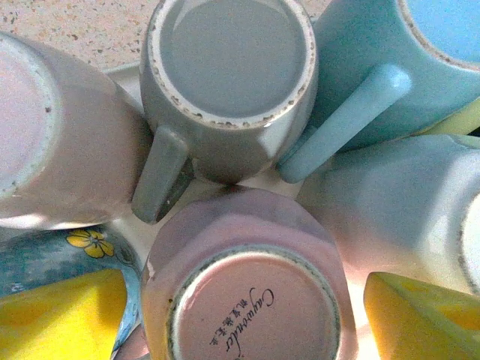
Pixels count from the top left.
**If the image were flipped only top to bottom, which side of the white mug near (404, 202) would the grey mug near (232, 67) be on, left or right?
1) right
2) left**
2

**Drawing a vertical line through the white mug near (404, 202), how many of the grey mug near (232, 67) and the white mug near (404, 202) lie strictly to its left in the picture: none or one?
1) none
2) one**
2

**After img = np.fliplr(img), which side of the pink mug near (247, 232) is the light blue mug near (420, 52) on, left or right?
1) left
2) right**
1

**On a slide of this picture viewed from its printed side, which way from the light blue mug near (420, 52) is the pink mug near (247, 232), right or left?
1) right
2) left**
2

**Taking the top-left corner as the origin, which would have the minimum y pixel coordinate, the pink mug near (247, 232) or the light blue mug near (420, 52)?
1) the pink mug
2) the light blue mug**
2

